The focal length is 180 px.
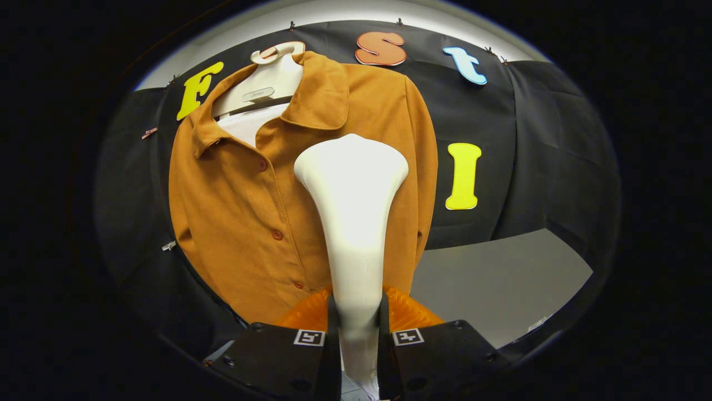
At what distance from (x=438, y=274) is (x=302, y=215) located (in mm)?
267

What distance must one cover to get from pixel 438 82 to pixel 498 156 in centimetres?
44.9

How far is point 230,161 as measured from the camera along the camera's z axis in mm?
170

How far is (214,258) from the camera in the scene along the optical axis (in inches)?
8.34

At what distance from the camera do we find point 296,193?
194 mm

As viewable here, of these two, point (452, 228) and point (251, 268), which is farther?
point (452, 228)

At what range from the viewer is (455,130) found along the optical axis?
568 millimetres

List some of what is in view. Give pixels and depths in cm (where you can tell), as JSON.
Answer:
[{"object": "table", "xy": [500, 284], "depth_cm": 23.0}, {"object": "shirt", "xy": [250, 223], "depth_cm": 20.4}, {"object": "booth wall", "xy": [534, 140]}, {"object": "steamer", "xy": [351, 223], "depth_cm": 10.9}]

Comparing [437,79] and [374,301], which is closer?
[374,301]

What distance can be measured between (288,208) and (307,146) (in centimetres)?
8.1

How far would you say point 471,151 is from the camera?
60.2cm

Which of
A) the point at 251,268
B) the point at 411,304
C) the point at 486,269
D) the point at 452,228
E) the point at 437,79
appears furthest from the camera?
the point at 452,228

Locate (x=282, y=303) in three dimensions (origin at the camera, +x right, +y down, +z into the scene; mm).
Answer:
(-135, 189, 252)

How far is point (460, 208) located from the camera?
0.70m

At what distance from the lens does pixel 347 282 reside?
0.10 m

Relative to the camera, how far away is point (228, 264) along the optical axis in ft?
0.72

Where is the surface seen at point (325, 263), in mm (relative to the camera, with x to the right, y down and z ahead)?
(-46, 82, 223)

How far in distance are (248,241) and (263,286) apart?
96 millimetres
